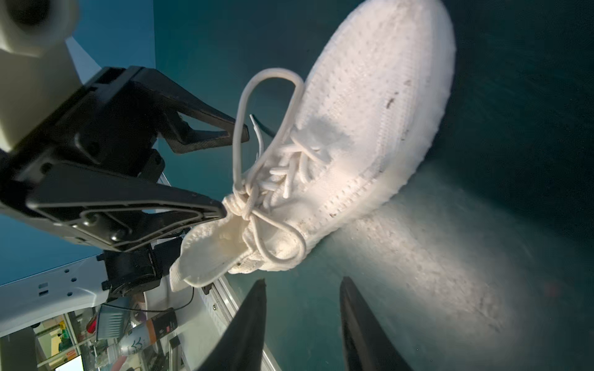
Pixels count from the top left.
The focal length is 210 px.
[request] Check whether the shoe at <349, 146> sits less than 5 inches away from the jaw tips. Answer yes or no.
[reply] Yes.
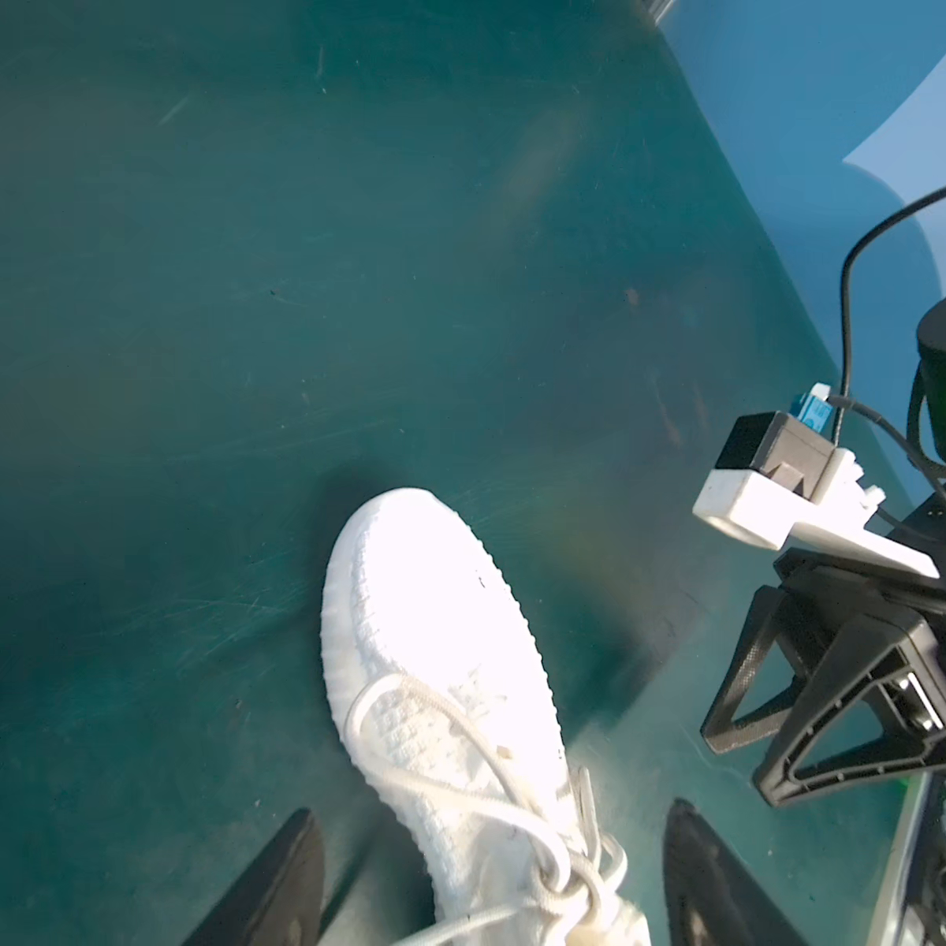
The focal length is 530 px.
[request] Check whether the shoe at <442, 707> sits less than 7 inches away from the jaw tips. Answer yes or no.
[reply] Yes.
